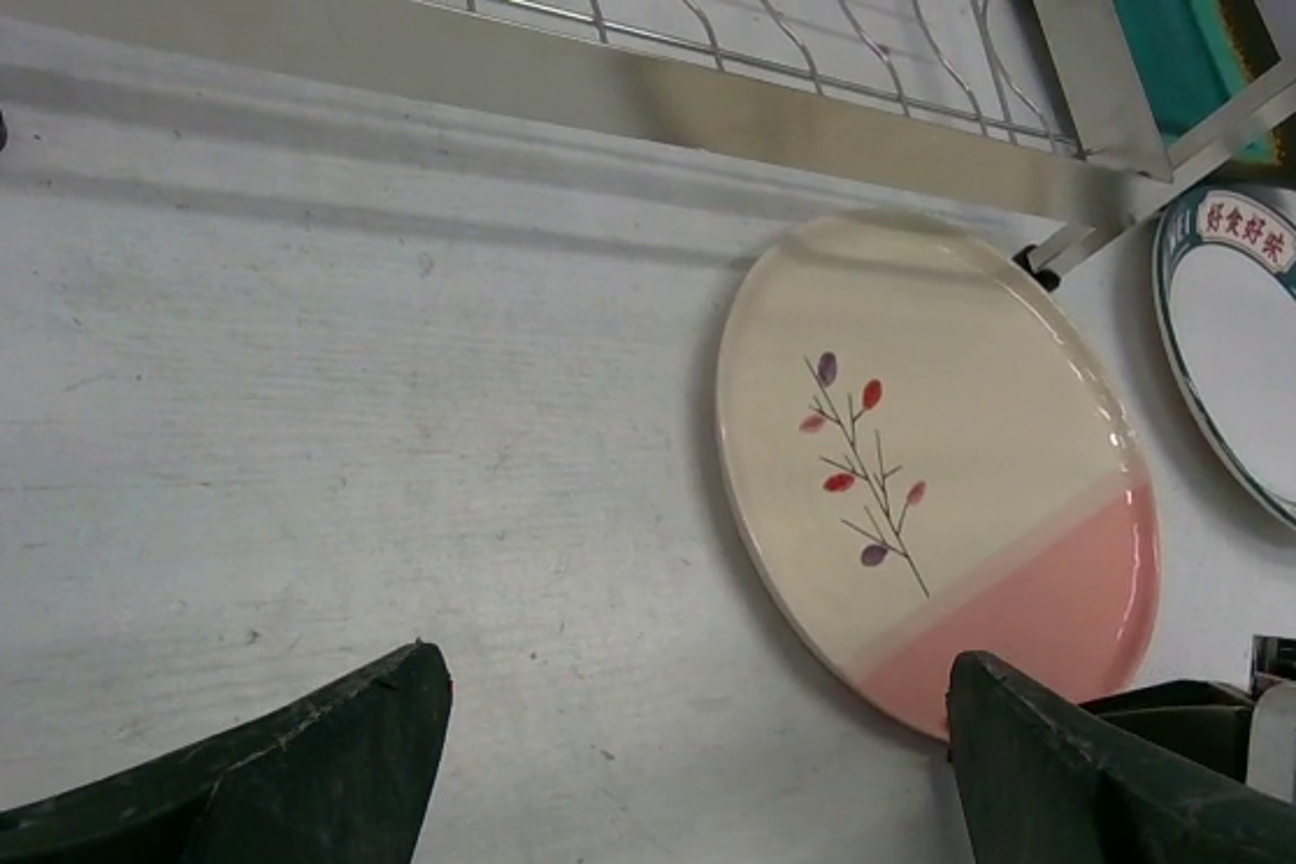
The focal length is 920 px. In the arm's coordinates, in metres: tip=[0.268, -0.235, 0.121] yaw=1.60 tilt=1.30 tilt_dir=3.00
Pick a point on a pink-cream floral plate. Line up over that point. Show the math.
Pink-cream floral plate: at (937, 470)
Spot straight below the gripper: (490, 758)
Gap right in the picture ~ 0.157 m
Gap up in the picture ~ 0.119 m
Picture right, in the arm's axes = (cos(yaw), sin(yaw)) = (cos(1.60), sin(1.60)) = (-0.029, 1.000)
Picture up, in the arm's axes = (-sin(yaw), cos(yaw)) = (-1.000, -0.029)
Move = gap right * picture right + gap up * picture up = 0.157 * (-0.029, 1.000) + 0.119 * (-1.000, -0.029) = (-0.124, 0.154) m
Goal = tip + move = (0.268, -0.235) + (-0.124, 0.154) = (0.144, -0.081) m
Length of the move = sqrt((-0.124)**2 + 0.154**2) = 0.198 m
Lined up before the move (within 0.02 m)? 0.198 >= 0.02, so no
